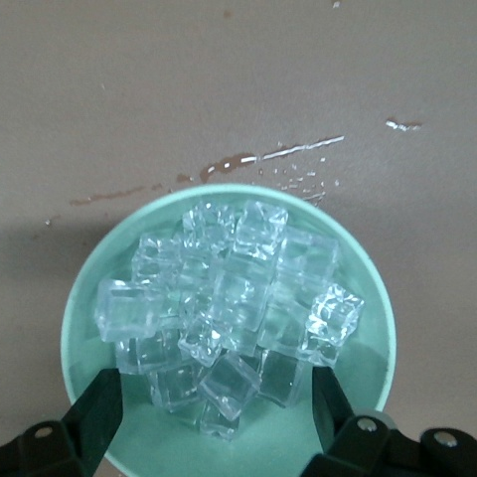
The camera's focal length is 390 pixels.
hey, quick one: which side does the pale green bowl near x=81, y=299 need to scoot toward to be centred horizontally in the picture?
[A] right
[B] left
[A]
To bring the pale green bowl near x=81, y=299 to the ice near x=225, y=318, is the motion to the right or to the left in the image?
[A] right
[B] left
[A]
